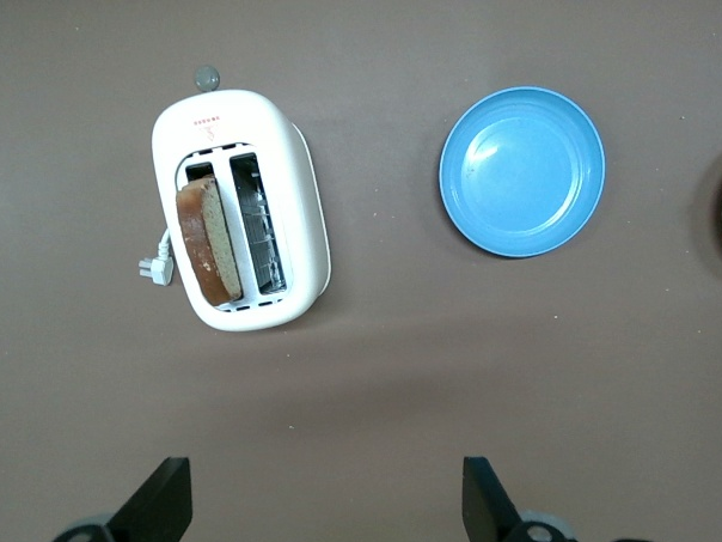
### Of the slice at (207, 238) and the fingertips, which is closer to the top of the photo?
the slice at (207, 238)

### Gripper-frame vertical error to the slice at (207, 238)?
up 8.6 centimetres

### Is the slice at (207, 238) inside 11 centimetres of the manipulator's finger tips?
nope

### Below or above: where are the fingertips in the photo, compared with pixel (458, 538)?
above

